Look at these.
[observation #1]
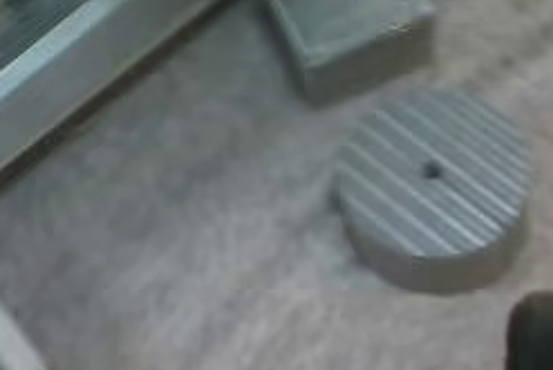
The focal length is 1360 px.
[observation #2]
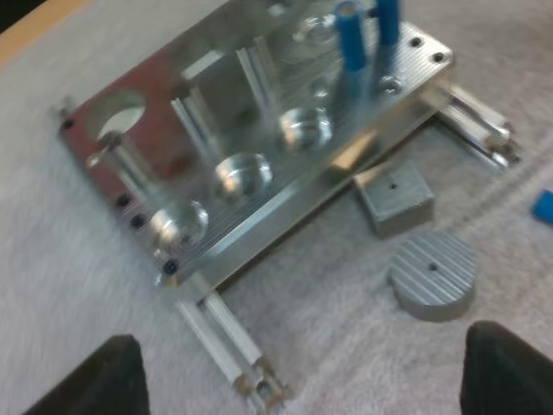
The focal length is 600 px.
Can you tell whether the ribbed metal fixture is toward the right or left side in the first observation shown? Right.
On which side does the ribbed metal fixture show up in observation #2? Right.
